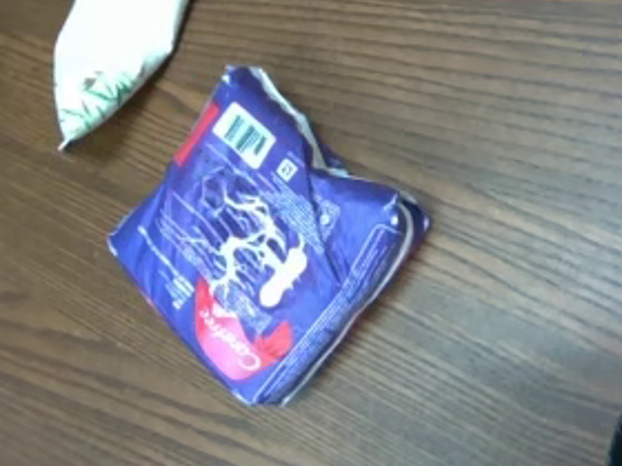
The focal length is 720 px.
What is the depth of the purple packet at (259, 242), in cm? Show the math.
Physical span ≈ 12.2 cm
Opposite edges: (169, 165), (351, 320)
Span in the image = sqrt((351 - 169)^2 + (320 - 165)^2) = 239 px
Distance from the camera = focal length * physical span / span in the image = 720 * 12.2 / 239 = 36.8 cm
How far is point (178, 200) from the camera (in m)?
0.370
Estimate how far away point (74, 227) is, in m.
0.471
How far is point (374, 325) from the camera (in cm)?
37.6
